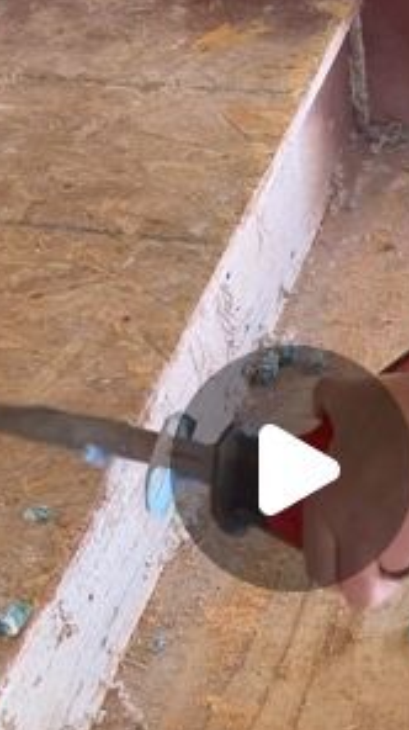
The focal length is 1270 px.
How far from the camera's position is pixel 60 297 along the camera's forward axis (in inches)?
46.9

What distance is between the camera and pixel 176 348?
44.2 inches

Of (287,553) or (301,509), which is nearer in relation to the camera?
(301,509)

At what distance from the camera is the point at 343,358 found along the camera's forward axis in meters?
1.33

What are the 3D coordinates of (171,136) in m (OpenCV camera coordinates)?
(-0.03, -0.23, 1.34)

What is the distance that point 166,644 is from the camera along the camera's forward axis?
3.75ft

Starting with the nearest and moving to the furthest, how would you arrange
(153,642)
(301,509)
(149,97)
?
(301,509), (153,642), (149,97)

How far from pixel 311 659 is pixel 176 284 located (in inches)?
14.2

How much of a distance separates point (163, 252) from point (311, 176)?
1.06 feet

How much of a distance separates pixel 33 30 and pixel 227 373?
506 mm

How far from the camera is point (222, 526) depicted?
103 centimetres

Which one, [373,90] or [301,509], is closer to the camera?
[301,509]

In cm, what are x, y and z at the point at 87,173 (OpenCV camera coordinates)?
(-12, -19, 132)

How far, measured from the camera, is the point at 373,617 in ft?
3.74

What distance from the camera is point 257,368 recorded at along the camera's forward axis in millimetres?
1320

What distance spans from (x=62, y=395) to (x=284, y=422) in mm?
189

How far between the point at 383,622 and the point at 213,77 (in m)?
0.62

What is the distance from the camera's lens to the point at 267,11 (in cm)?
147

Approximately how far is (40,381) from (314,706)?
0.37 metres

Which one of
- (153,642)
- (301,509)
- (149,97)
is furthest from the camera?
(149,97)

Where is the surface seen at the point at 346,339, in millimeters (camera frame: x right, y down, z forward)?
(151, -27, 1356)

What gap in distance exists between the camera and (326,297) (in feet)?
4.64

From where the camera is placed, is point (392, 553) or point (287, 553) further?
point (287, 553)
